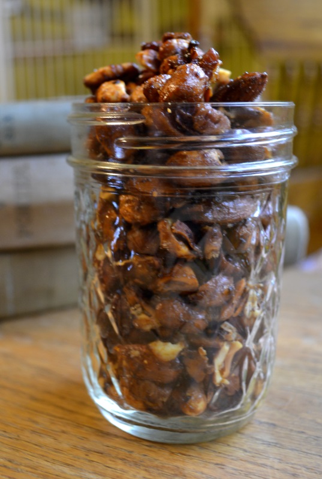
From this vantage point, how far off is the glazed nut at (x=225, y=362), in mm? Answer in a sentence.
Seen from the camera, the glazed nut at (x=225, y=362) lies at a depth of 241 millimeters.
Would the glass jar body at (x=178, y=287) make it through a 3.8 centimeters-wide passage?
No
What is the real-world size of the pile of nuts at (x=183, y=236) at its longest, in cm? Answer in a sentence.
Lengthwise, the pile of nuts at (x=183, y=236) comes in at around 11.8 centimeters.
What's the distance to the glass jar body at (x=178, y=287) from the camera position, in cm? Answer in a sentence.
The estimated depth of the glass jar body at (x=178, y=287) from the camera is 23.0 centimeters.
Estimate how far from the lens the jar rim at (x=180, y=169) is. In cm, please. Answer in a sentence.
Measured from the camera, the jar rim at (x=180, y=169) is 22.6 centimeters away.
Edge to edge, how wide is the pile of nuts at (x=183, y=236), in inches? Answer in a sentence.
Edge to edge, the pile of nuts at (x=183, y=236) spans 2.2 inches.
